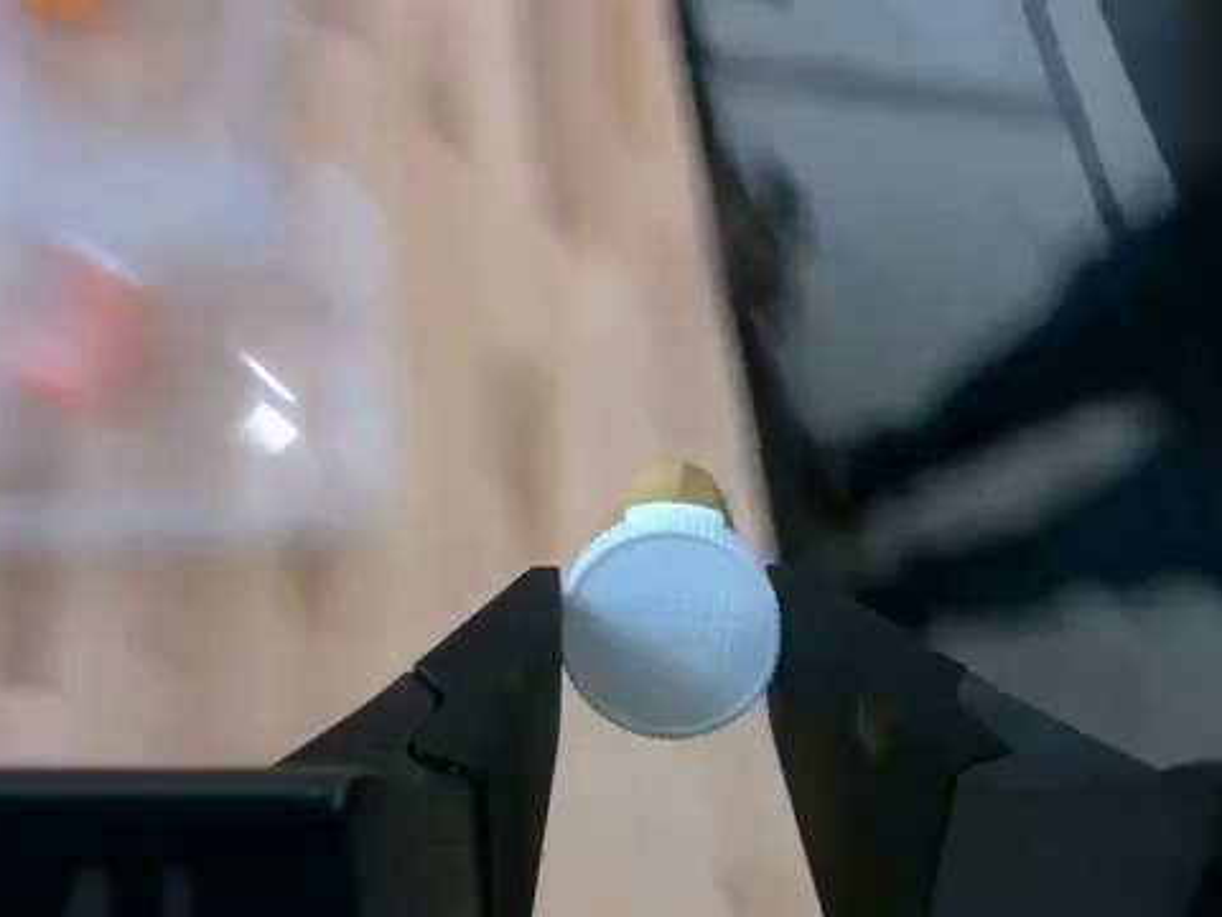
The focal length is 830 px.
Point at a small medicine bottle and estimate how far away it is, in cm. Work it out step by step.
Location: (665, 625)
Opposite edges: (566, 667), (756, 559)
Size in the image = √((756 - 566)² + (667 - 559)²) = 219 px
Real size ≈ 2.5 cm
Depth = focal length × real size / size in the image = 830 × 2.5 / 219 = 9.5 cm
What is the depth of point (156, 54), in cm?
40.7
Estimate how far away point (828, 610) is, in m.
0.090
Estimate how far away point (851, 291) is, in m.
1.532
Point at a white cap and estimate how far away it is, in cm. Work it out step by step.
Location: (579, 635)
Opposite edges: (566, 667), (756, 559)
Size in the image = √((756 - 566)² + (667 - 559)²) = 219 px
Real size ≈ 2.5 cm
Depth = focal length × real size / size in the image = 830 × 2.5 / 219 = 9.5 cm
